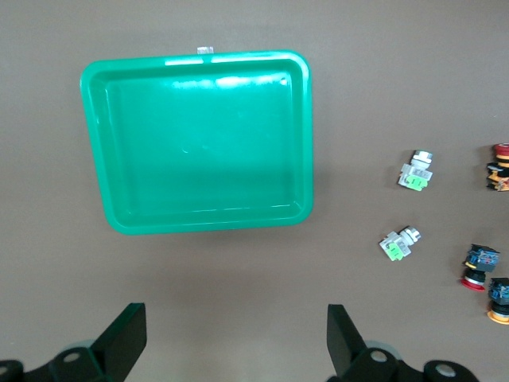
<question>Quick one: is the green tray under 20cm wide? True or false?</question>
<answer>false</answer>
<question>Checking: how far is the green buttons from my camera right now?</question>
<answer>about 52.1cm</answer>
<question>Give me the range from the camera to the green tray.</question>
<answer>about 47.7cm</answer>
